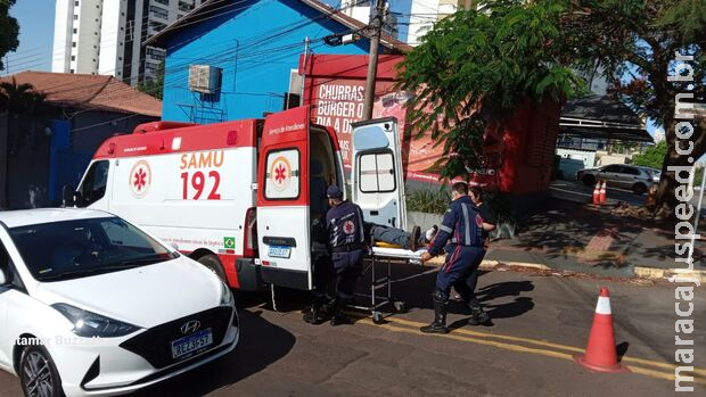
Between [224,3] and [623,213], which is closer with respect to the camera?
[623,213]

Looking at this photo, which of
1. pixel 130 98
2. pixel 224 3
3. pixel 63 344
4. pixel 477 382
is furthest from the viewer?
pixel 130 98

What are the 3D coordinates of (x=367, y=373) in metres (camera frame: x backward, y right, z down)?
(-5.02, 0.13, 1.60)

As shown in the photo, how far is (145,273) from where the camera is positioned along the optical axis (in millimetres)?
4910

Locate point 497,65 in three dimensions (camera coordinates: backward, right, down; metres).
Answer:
(-9.45, 2.47, -2.28)

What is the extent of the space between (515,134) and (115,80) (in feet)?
91.3

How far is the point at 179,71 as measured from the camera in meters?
24.7

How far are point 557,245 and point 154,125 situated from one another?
8.46m

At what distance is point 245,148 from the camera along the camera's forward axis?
6.70 m

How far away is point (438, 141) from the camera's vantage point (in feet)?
38.7

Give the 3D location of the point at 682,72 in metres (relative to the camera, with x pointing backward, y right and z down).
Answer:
(-11.86, 7.10, -2.72)

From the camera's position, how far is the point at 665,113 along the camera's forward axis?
13.1 meters

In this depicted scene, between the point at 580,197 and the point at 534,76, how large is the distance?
12.0m

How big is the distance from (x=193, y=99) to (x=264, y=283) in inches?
753

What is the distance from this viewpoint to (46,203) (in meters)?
18.4

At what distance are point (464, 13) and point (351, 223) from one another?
20.8 ft

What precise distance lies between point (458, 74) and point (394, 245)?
14.2 ft

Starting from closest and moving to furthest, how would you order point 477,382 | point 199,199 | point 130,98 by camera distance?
point 477,382
point 199,199
point 130,98

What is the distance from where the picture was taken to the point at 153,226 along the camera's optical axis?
781 cm

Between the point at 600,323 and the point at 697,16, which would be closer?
the point at 600,323

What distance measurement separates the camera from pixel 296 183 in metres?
6.23

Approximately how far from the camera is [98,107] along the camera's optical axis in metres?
26.5

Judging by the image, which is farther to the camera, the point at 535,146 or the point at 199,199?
the point at 535,146
